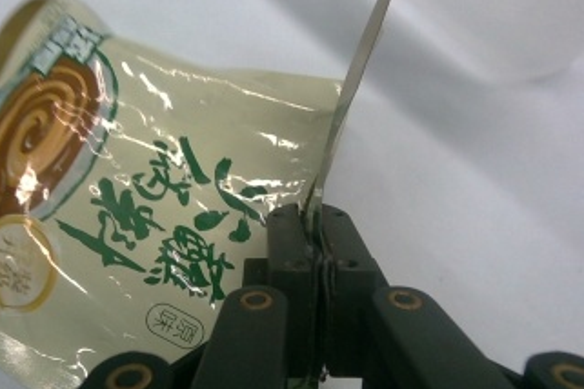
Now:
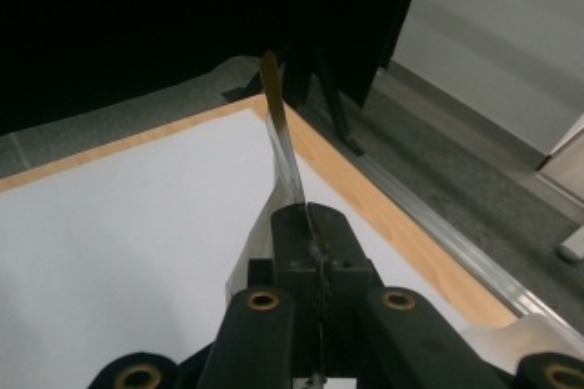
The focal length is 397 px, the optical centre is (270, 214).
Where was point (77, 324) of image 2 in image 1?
out of view
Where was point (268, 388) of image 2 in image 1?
on the gripper
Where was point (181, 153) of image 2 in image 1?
out of view
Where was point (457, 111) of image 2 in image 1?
out of view
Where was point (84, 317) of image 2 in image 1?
out of view
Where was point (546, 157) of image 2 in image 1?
out of view
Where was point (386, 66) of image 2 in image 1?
out of view
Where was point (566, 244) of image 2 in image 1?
out of view
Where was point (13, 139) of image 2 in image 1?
out of view
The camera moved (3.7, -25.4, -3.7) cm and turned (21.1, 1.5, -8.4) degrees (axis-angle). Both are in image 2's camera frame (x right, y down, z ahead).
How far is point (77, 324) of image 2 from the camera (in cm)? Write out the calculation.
Same point in image 1: out of view, so can't triangulate
Depth ≈ 32.2 cm
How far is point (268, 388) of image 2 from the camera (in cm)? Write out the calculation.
Same point in image 1: it moves with the camera, so can't triangulate
Depth ≈ 5.2 cm
